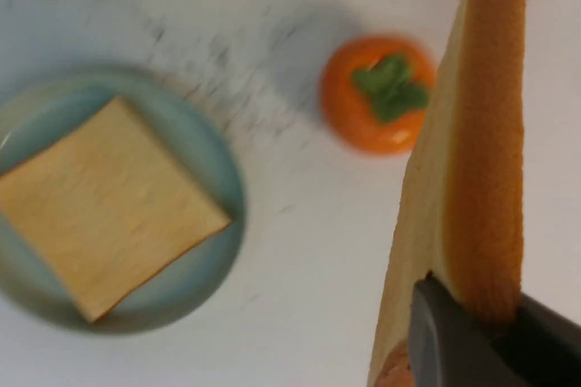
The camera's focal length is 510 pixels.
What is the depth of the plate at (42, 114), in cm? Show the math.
Actual size ≈ 18.5 cm
Opposite edges: (63, 77), (140, 331)
Size in pixels = √((140 − 63)² + (331 − 77)²) = 265 px
Distance from the camera = focal length × actual size ÷ size in pixels = 510 × 18.5 ÷ 265 = 35.6 cm
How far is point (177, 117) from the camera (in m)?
0.364
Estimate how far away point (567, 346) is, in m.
0.082
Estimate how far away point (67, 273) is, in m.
0.321
